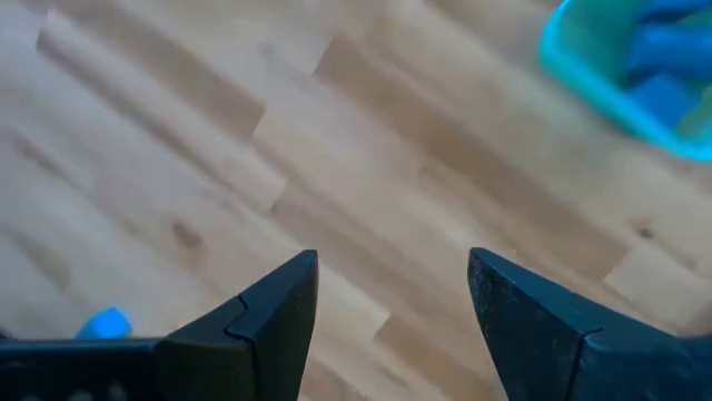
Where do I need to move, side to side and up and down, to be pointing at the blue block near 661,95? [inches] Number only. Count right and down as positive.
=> (7.2, -1.5)
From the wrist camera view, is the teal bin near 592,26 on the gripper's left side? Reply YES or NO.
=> NO
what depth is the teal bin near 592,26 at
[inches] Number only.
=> 10.1
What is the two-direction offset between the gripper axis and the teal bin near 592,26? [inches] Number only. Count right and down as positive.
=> (6.1, -3.3)
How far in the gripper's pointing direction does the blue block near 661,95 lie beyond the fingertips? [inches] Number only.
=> 5.7
